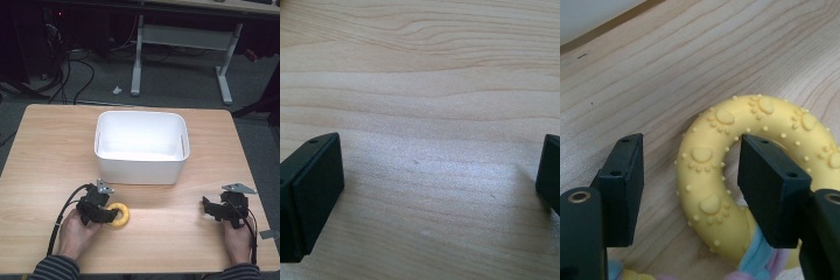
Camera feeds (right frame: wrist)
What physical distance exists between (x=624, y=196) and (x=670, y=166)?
1.74 inches

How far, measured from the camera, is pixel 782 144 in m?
0.11

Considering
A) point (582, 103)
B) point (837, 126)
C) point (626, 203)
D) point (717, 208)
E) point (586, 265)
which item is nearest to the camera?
point (586, 265)

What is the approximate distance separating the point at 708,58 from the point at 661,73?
2.6 cm

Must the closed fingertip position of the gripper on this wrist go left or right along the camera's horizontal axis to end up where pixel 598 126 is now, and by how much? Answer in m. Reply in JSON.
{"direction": "left", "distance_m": 0.041}

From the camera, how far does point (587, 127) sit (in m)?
0.11

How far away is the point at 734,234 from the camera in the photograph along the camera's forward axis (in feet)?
0.29

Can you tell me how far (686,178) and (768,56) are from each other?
8.5 centimetres

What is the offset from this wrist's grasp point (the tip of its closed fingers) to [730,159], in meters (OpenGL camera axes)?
(0.019, -0.001, -0.003)

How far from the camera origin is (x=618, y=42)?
4.94 inches

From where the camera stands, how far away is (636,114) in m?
0.12

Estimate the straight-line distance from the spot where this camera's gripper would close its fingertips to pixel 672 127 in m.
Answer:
0.02

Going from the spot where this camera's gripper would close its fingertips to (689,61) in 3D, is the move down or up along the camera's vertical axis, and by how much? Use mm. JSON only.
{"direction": "up", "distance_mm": 48}

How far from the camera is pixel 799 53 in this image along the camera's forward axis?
5.66 inches

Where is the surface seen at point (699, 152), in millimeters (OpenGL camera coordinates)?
(-1, -5, -95)

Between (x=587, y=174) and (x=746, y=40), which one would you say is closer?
(x=587, y=174)

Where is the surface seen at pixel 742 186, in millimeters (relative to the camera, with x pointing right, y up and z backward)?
(15, -16, -91)

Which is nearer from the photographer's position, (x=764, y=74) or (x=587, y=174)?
(x=587, y=174)

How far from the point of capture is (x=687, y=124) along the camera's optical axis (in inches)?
4.70

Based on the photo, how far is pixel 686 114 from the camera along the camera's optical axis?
0.396 ft

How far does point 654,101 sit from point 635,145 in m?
0.04

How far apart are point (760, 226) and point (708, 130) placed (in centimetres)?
3.8

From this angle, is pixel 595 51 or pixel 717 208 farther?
pixel 595 51

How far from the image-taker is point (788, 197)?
69 mm

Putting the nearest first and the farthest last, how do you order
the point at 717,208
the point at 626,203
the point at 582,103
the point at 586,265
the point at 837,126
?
the point at 586,265 → the point at 626,203 → the point at 717,208 → the point at 582,103 → the point at 837,126

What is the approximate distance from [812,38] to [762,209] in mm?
113

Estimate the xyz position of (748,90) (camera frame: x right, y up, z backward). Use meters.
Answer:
(0.024, 0.025, -0.131)
